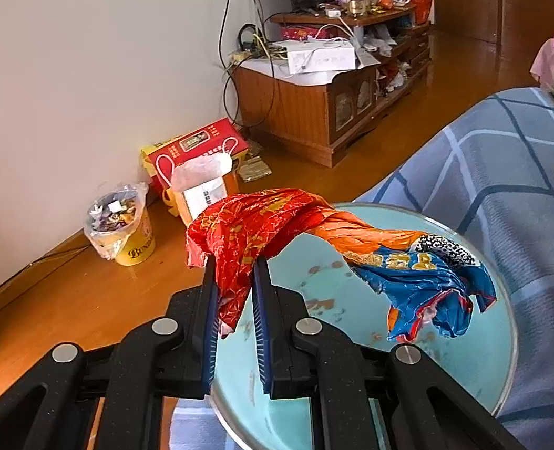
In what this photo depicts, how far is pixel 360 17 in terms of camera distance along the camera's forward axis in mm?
1142

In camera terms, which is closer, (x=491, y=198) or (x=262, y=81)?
(x=491, y=198)

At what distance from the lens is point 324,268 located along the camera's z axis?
1.055 feet

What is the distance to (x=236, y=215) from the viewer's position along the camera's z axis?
0.126m

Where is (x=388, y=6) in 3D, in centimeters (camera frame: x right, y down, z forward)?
(60.2, -106.3, 129.4)

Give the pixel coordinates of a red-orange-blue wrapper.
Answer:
[340,255]

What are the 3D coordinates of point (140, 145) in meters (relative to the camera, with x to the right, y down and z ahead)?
(-0.522, -0.300, 1.144)

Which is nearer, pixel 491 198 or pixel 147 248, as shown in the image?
pixel 491 198

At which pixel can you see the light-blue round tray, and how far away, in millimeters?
[493, 344], 185 millimeters

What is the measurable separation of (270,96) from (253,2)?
0.483 meters

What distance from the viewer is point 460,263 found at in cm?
11.5

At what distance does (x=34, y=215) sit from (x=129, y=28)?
0.757 metres

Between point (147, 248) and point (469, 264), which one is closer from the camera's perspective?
point (469, 264)

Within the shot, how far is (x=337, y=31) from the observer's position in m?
1.197

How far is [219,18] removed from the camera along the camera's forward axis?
1.137m

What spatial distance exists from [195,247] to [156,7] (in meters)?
1.197

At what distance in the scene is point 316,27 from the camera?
4.050ft

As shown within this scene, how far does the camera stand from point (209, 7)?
42.53 inches

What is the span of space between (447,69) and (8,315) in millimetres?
3143
